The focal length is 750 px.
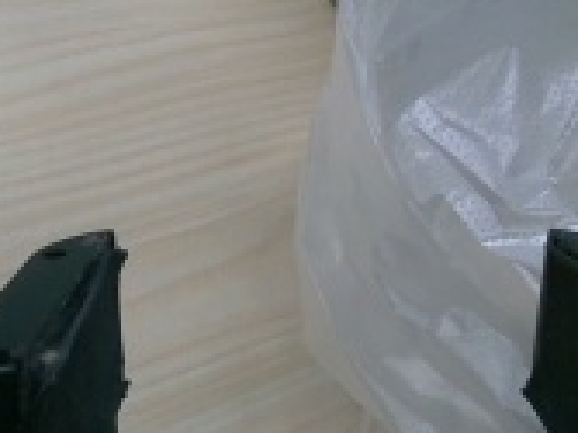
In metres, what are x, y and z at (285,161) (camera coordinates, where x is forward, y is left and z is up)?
(0.279, 0.002, 0.020)

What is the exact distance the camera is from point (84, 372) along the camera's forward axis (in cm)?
8.3

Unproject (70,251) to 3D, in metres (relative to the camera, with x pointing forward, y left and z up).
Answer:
(0.094, 0.028, -0.004)

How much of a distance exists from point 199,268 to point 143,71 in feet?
0.32

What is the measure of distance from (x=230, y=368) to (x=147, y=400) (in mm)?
26

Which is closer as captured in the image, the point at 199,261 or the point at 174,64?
the point at 199,261

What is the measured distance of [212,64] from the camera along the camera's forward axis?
30.6cm

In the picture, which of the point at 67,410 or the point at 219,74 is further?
the point at 219,74

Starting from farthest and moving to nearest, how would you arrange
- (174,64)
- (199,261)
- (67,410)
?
1. (174,64)
2. (199,261)
3. (67,410)

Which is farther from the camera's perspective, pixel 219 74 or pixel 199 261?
pixel 219 74

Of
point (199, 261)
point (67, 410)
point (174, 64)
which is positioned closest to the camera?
point (67, 410)

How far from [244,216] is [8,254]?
0.08 meters

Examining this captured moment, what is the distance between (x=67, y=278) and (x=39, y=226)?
0.15m

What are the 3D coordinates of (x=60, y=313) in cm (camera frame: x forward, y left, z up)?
(7.9, 2.4, -1.0)

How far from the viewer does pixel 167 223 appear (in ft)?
0.81

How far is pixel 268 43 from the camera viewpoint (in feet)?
1.07

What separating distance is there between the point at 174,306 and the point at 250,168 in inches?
2.68

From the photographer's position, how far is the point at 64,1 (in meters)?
0.31

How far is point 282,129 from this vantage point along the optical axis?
29.0cm

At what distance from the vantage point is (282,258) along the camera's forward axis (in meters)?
0.25

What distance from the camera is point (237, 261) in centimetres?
24.3

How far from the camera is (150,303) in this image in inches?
8.83
